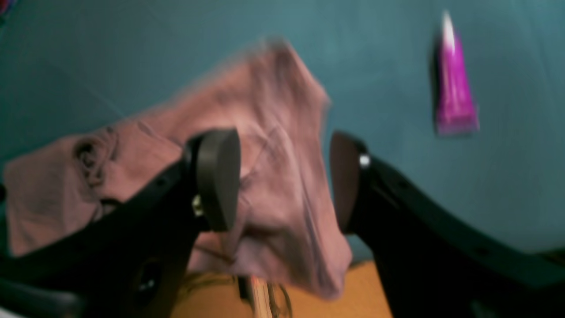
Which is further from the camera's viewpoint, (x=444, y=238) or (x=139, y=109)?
(x=139, y=109)

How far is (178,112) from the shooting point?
249 mm

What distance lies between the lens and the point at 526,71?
0.18 m

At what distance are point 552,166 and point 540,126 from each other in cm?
3.0

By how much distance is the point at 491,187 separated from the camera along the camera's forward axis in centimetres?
18.1

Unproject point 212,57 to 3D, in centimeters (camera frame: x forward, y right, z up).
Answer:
(26.7, -7.8, 11.2)

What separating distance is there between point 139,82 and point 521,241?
401 millimetres

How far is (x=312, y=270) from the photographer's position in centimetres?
19.0

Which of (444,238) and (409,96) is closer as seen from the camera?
(444,238)

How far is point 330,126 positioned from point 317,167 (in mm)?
42

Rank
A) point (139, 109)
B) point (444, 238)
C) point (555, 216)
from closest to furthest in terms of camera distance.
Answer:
point (444, 238)
point (555, 216)
point (139, 109)

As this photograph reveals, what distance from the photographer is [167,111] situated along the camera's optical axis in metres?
0.26

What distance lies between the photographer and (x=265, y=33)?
0.820 ft

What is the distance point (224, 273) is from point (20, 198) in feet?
0.95

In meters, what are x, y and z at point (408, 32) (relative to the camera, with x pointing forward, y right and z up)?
(0.209, 0.109, 0.110)

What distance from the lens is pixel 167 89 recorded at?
280mm

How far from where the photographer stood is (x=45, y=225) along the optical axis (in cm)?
28.3
